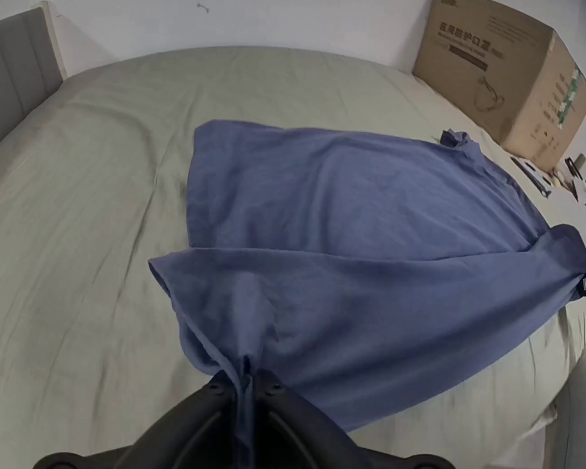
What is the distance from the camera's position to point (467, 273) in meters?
0.211

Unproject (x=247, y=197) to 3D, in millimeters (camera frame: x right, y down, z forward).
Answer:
(-43, -36, 240)

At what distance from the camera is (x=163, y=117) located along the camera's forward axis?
349mm

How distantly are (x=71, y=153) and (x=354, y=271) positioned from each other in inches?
16.38

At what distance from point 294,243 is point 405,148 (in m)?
0.265

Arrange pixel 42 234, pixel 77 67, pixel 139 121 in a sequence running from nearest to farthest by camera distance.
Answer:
pixel 42 234, pixel 139 121, pixel 77 67

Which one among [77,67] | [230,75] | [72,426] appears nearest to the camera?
[72,426]

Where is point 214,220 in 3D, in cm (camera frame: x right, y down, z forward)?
(-7.0, -1.3, 21.9)

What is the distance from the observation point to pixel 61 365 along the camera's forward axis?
0.379ft

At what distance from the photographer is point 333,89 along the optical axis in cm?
52.1

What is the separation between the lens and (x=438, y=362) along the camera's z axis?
0.157 meters

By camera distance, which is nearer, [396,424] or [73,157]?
[396,424]

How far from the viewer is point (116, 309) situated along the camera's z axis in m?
0.156

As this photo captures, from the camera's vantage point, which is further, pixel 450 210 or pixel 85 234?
pixel 450 210

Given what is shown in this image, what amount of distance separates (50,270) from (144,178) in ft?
0.479

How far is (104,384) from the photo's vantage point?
0.119 meters

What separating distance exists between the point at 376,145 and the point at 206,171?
0.234 m

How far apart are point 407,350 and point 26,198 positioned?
0.463m

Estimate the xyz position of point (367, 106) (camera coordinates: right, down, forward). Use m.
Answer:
(0.163, -0.267, 0.485)

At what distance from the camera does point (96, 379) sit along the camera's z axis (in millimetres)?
119

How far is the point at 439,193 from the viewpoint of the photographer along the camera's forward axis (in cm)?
29.6

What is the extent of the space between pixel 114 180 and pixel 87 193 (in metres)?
0.037
